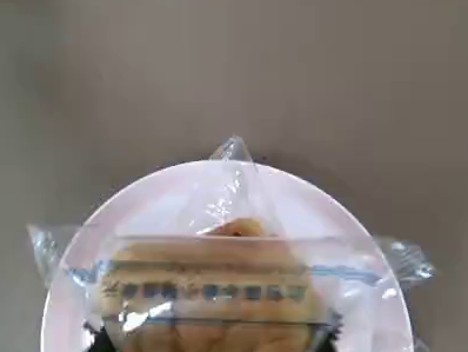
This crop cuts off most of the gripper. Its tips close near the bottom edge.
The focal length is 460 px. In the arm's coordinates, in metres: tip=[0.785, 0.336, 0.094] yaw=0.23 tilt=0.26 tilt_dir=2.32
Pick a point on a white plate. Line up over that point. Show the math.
White plate: at (155, 198)
Going straight down, the gripper lands at: (217, 337)
Gap right in the picture: about -0.048 m
Gap up in the picture: about 0.052 m
Picture right, in the arm's axes = (cos(yaw), sin(yaw)) = (cos(0.23), sin(0.23)) = (0.974, 0.228)
Picture up, in the arm's axes = (-sin(yaw), cos(yaw)) = (-0.228, 0.974)
Move = gap right * picture right + gap up * picture up = -0.048 * (0.974, 0.228) + 0.052 * (-0.228, 0.974) = (-0.059, 0.040) m
New position = tip + move = (0.785, 0.336) + (-0.059, 0.040) = (0.726, 0.376) m
Distance to move = sqrt((-0.059)^2 + 0.040^2) = 0.071 m
Lined up before the move (within 0.02 m)? 0.071 >= 0.02, so no
